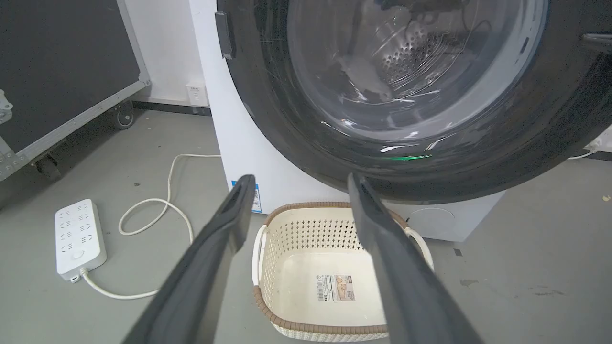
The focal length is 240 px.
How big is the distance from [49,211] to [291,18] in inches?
35.40

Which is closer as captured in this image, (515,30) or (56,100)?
(515,30)

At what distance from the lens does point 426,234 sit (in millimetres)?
585

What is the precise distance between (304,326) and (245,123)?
360mm

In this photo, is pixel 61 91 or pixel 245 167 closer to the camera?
pixel 245 167

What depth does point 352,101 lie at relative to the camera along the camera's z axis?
0.434m

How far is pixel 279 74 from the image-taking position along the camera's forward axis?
376mm

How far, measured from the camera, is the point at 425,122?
0.402m

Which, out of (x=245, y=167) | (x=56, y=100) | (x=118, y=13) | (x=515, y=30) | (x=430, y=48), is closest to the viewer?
(x=515, y=30)

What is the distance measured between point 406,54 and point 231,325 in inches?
23.70

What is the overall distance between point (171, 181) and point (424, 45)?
79.7 cm

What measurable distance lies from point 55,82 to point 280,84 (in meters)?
0.802

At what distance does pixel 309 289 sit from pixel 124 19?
46.05 inches

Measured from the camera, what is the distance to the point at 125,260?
0.561 meters

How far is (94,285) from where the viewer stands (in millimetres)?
500

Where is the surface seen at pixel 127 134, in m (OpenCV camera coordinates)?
(-0.777, -0.148, 1.004)

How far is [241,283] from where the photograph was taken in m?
0.524

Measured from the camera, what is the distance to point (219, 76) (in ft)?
1.320

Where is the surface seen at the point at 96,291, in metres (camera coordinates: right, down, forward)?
(-0.467, 0.279, 0.500)

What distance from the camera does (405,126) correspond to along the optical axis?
0.417 m

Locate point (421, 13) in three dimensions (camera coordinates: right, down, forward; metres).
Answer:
(0.176, -0.233, 0.338)

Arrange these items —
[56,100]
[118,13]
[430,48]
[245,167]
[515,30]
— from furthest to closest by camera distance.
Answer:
[118,13], [56,100], [245,167], [430,48], [515,30]

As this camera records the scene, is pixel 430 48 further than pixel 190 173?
No
